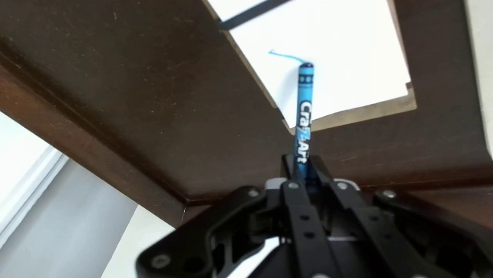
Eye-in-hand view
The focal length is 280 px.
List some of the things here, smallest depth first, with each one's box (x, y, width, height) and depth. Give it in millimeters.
1. white paper sheet: [208, 0, 202, 127], 142 mm
2. brown cardboard sheet: [203, 0, 214, 134], 163 mm

